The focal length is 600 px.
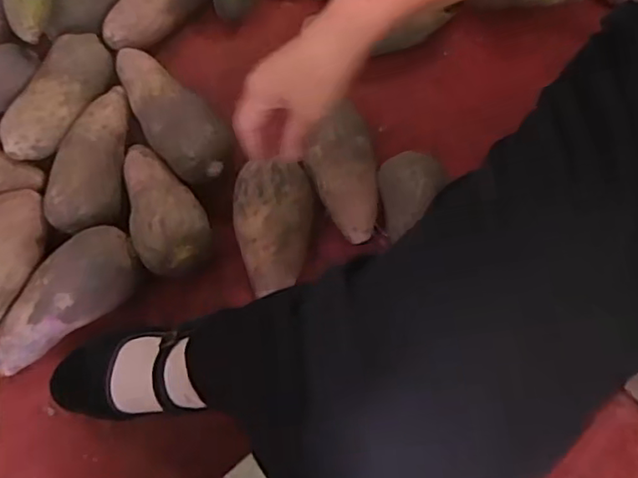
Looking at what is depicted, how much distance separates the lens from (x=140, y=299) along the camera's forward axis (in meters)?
0.647

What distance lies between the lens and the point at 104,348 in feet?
2.069

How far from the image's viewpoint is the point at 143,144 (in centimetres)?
69.4

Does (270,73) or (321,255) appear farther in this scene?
(321,255)

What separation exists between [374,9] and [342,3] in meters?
0.021

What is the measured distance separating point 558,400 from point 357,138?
16.80 inches

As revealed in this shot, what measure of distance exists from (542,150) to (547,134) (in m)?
0.013

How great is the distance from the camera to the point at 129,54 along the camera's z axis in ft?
2.270

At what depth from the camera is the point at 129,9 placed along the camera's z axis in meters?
0.684

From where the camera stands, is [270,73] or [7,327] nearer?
[270,73]

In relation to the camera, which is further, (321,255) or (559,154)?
(321,255)

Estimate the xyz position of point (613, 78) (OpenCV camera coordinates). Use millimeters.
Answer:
(173, -95, 344)

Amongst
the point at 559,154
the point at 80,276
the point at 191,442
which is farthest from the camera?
the point at 191,442

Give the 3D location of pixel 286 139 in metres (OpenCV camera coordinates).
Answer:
(-0.025, -0.076, 0.452)

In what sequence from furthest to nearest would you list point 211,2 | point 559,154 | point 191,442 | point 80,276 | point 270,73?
1. point 211,2
2. point 191,442
3. point 80,276
4. point 270,73
5. point 559,154

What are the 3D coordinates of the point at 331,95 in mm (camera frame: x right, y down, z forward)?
(9, -98, 403)

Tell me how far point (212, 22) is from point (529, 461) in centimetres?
66.6

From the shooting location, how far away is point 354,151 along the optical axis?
0.630 m

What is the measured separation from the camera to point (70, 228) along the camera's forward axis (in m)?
0.628

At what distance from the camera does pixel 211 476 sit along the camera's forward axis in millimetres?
636

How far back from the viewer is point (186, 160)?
0.638 m

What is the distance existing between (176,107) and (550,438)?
522 millimetres

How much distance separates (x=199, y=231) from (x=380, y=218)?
0.200m
